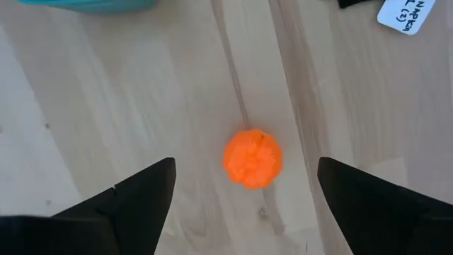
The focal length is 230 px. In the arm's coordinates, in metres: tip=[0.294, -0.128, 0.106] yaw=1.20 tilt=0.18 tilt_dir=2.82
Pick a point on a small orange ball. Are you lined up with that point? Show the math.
Small orange ball: pixel (253, 157)
Spot straight below the gripper: (241, 135)
Error right in the picture: about 0.008 m
Error up in the picture: about -0.015 m
Picture right, in the arm's axes = (cos(yaw), sin(yaw)) = (cos(1.20), sin(1.20)) = (0.362, 0.932)
Picture up, in the arm's axes = (-sin(yaw), cos(yaw)) = (-0.932, 0.362)
Move = error right * picture right + error up * picture up = 0.008 * (0.362, 0.932) + (-0.015) * (-0.932, 0.362) = (0.017, 0.002) m
Goal = tip + move = (0.294, -0.128) + (0.017, 0.002) = (0.311, -0.126) m
Distance to move = sqrt(0.017^2 + 0.002^2) = 0.017 m
Lined up (within 0.02 m)? 0.017 < 0.02, so yes
